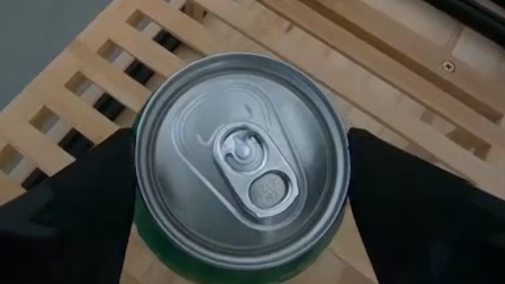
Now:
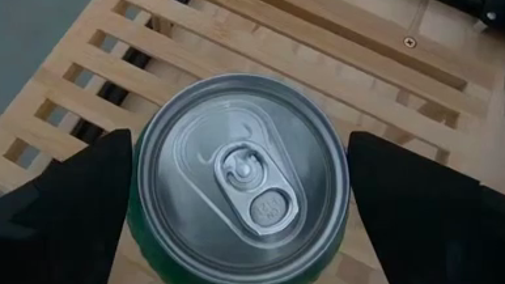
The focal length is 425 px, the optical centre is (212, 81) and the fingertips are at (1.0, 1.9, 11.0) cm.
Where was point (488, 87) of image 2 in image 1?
out of view
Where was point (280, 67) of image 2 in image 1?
[308, 69]
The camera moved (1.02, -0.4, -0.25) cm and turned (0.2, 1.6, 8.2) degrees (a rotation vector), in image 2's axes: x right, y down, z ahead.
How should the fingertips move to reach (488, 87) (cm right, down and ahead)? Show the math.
Match in image 1: out of view, so can't triangulate
Depth by eye: about 26.4 cm
Right of the camera: about 17.4 cm
Down from the camera: about 0.3 cm
From the fingertips = (right, down, depth) - fingertips = (17.4, 0.3, 26.4) - (1.0, 1.9, 11.0) = (16.4, -1.6, 15.4) cm
Would the fingertips close on that exact spot? no
